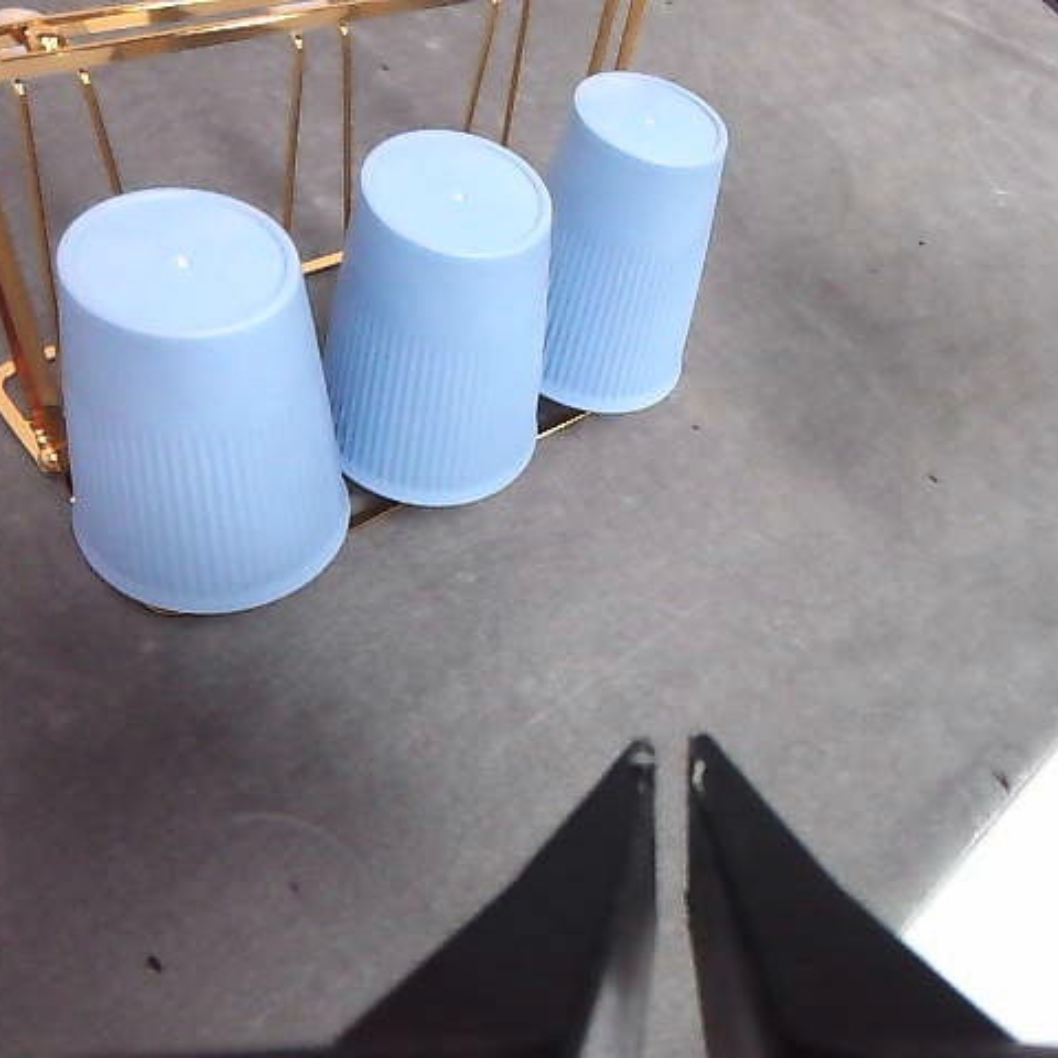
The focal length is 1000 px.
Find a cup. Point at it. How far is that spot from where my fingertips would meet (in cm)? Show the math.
Where the fingertips would meet: pixel (679, 770), depth ≈ 12.3 cm
Cup: pixel (210, 508), depth ≈ 28.5 cm
Ahead = object depth - fingertip depth = 28.5 - 12.3 = 16.2 cm
Right of the fingertips ≈ -13.2 cm
Down from the fingertips ≈ -3.6 cm
Distance = √(ahead² + right² + down²) = √(16.2² + (-13.2)² + (-3.6)²) = 21.2 cm
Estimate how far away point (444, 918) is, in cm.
33.1
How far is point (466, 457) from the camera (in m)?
0.342
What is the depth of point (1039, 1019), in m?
0.375
